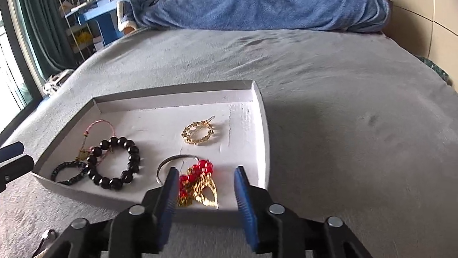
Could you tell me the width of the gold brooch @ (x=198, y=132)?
The gold brooch @ (x=198, y=132) is roughly 4cm across.

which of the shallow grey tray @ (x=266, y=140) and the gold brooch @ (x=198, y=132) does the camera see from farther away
Of the two, the shallow grey tray @ (x=266, y=140) and the gold brooch @ (x=198, y=132), the farther is the gold brooch.

